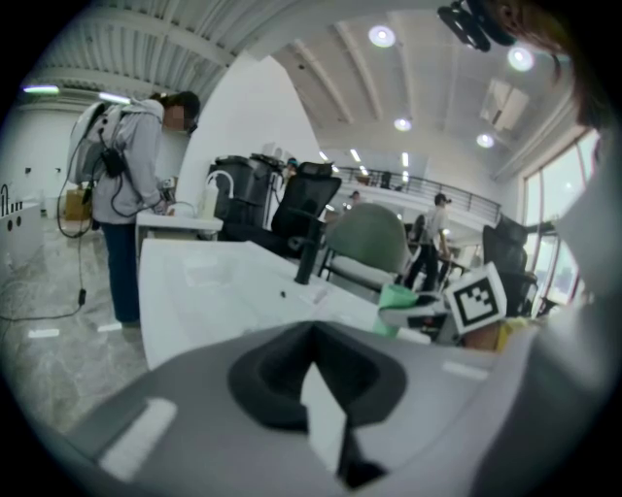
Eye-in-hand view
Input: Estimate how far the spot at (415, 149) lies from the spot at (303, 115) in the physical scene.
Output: Roughly 4838 mm
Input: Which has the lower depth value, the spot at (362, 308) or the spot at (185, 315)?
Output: The spot at (185, 315)
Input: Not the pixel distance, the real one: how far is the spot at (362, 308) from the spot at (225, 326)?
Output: Roughly 288 mm
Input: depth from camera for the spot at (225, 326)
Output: Roughly 176 mm
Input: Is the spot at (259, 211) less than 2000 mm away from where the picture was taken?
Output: Yes
